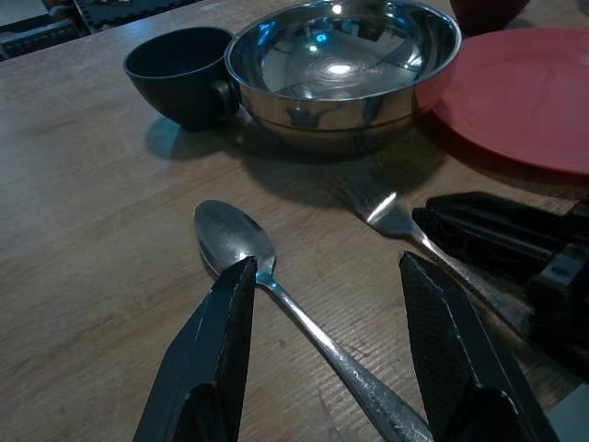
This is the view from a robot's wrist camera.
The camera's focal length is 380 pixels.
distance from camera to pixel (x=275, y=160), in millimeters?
303 millimeters

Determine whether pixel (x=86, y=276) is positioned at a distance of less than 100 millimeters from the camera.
no

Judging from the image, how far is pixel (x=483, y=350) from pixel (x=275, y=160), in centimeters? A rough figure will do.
25 centimeters

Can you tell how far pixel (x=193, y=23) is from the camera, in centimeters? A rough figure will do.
55 centimeters

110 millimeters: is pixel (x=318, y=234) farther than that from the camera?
yes

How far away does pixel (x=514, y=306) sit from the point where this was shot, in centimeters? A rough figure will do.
18 centimeters

